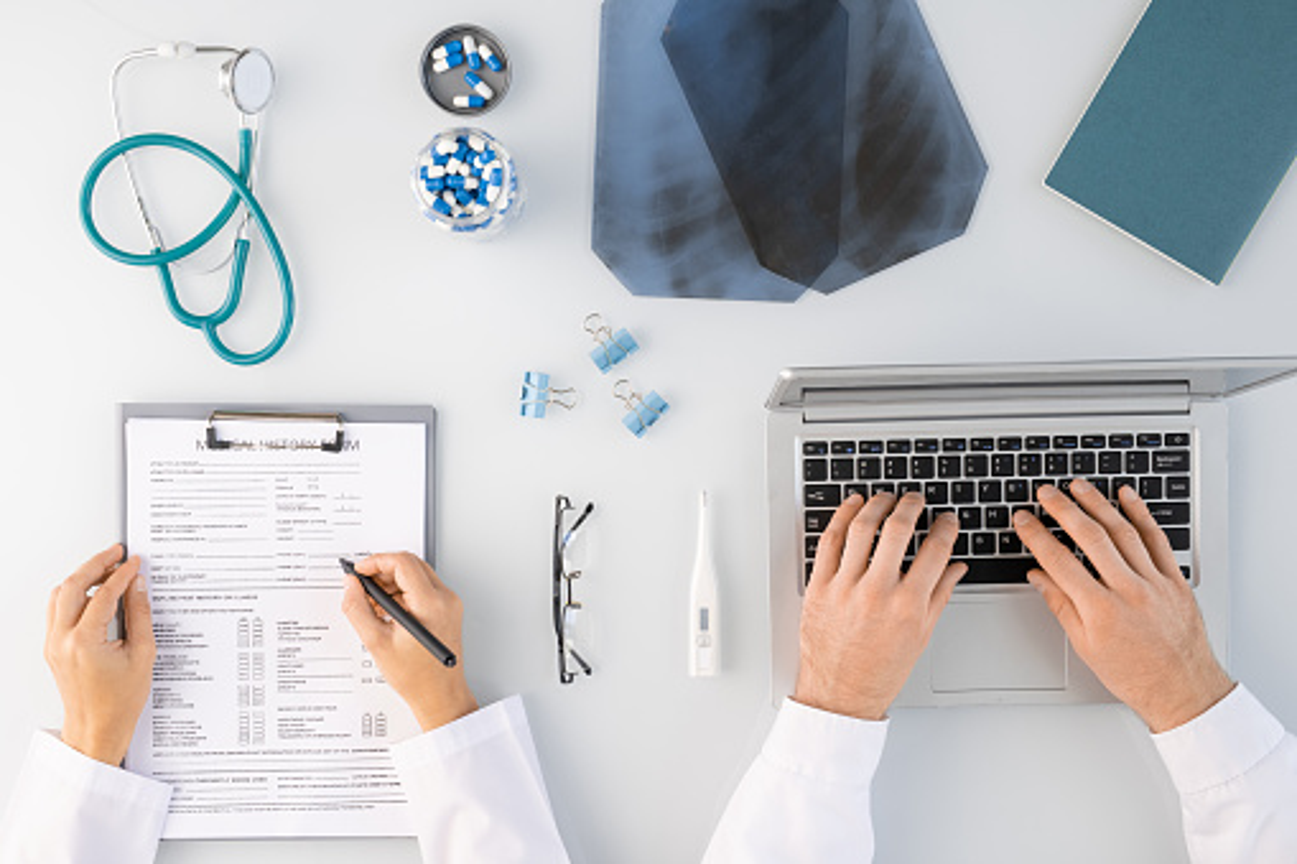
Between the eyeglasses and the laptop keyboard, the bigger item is the laptop keyboard.
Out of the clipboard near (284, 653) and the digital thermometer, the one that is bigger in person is the clipboard.
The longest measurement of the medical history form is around thirty centimetres.
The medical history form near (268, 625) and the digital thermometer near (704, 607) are thirty-two centimetres apart.
